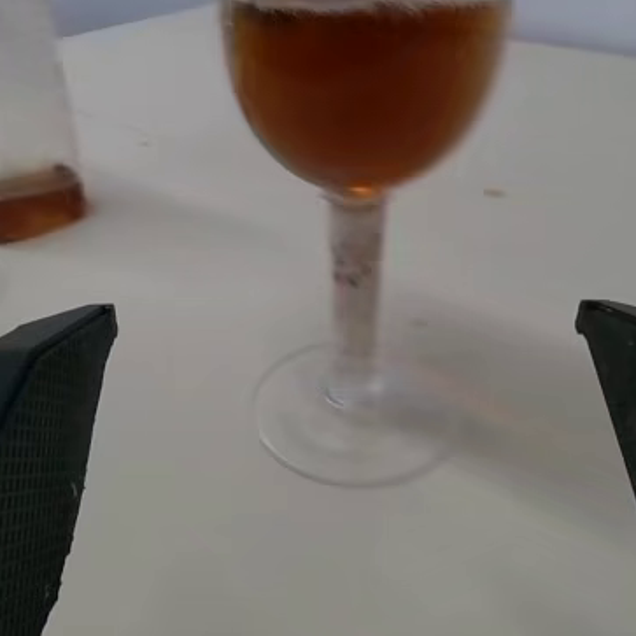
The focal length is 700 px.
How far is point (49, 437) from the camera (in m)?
0.07
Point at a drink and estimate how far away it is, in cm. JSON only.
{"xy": [410, 84], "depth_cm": 15.5}
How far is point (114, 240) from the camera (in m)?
0.35
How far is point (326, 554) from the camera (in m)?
0.18
